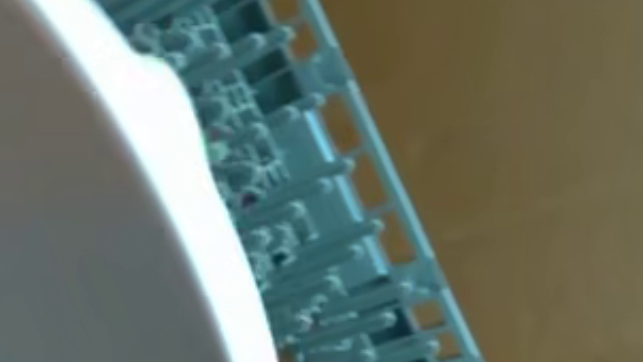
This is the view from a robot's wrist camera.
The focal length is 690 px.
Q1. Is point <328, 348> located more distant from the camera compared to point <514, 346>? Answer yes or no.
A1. no

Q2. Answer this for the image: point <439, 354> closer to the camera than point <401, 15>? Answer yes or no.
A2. yes

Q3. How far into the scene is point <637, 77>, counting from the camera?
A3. 64.8 centimeters

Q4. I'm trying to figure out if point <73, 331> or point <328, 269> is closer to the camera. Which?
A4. point <73, 331>

